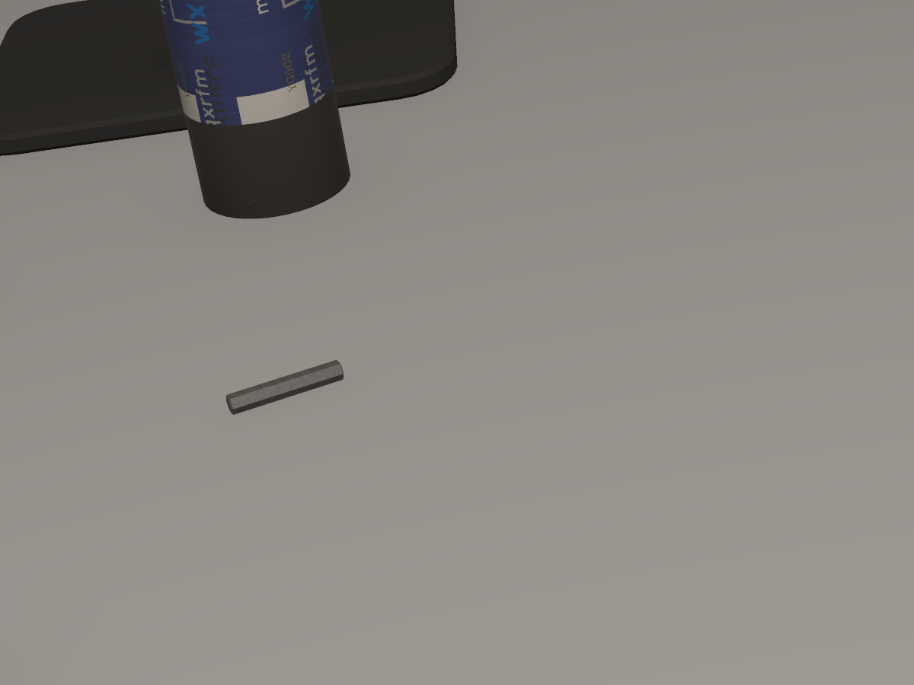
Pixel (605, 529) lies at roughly 63.8 centimeters from the camera.
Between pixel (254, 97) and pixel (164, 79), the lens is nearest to pixel (254, 97).
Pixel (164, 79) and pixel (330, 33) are 8.0 centimeters apart.
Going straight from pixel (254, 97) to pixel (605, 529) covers 27.7 centimeters.
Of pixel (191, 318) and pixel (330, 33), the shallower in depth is pixel (191, 318).
